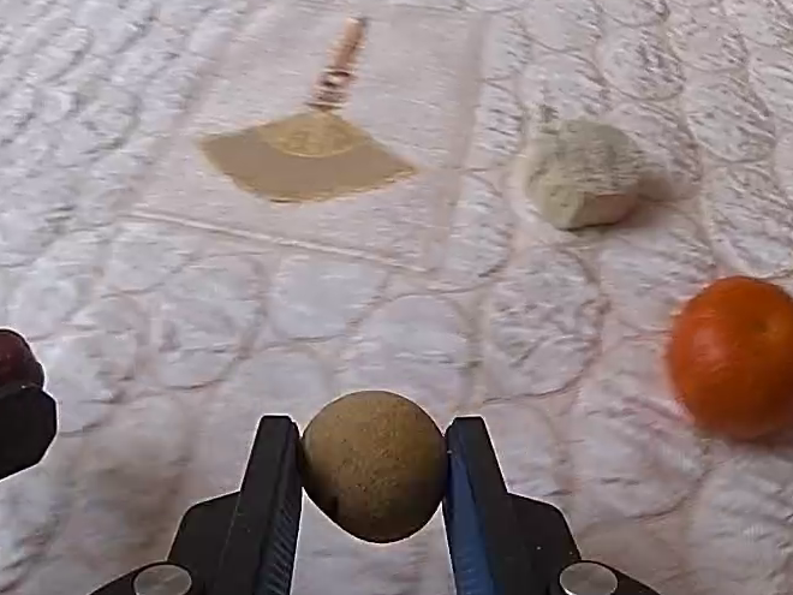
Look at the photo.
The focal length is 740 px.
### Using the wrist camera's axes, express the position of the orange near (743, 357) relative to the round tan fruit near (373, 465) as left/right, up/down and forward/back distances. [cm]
right: 7.4, up: 1.1 and forward: 2.4

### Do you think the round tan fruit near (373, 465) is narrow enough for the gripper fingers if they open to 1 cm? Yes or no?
no

